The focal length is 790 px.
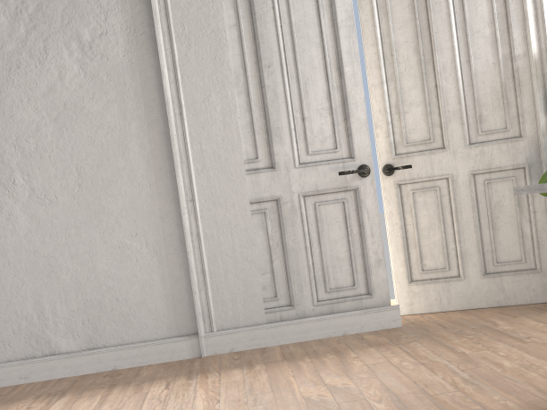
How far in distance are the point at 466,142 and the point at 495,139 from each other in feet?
0.61

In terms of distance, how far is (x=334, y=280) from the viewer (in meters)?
4.89

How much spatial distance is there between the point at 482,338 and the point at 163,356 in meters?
1.89

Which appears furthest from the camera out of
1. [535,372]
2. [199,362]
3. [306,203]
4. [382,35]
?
[382,35]

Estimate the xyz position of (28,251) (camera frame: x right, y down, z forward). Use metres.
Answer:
(-1.44, 0.28, 4.74)

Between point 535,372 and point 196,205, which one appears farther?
point 196,205

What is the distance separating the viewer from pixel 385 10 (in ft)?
17.3

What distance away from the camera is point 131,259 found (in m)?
4.77

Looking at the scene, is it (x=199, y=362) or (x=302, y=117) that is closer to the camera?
(x=199, y=362)

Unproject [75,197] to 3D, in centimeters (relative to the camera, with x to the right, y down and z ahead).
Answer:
(-116, -4, 476)

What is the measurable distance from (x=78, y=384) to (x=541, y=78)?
3339 millimetres

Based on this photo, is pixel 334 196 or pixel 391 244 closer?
pixel 334 196

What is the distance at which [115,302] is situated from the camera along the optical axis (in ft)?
15.6

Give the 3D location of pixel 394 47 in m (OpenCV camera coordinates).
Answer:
(0.80, -1.03, 5.26)

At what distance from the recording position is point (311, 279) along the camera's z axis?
486 centimetres

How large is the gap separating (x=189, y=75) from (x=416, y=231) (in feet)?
5.85

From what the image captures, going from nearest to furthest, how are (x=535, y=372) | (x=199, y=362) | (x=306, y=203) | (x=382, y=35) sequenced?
(x=535, y=372) → (x=199, y=362) → (x=306, y=203) → (x=382, y=35)

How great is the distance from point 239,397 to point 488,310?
2126 millimetres

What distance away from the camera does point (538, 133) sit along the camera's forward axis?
494 cm

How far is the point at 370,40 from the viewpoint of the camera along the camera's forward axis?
5.30m

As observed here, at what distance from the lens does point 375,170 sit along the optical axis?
45.7m

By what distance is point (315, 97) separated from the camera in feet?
16.1

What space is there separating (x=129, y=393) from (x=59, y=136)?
165cm
